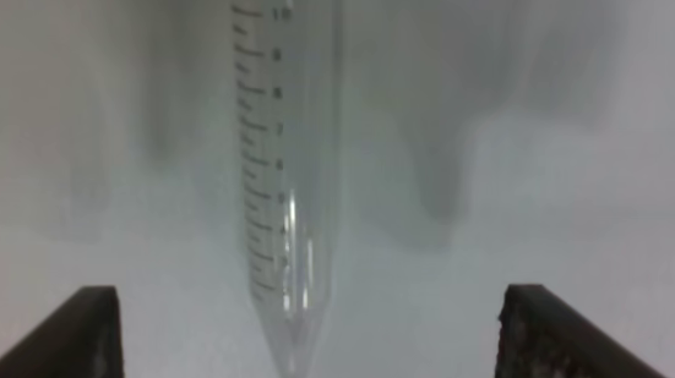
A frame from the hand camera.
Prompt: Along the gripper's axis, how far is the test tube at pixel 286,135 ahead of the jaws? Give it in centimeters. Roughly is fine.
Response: About 4 centimeters, forward only.

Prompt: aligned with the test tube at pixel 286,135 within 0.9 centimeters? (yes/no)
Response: no

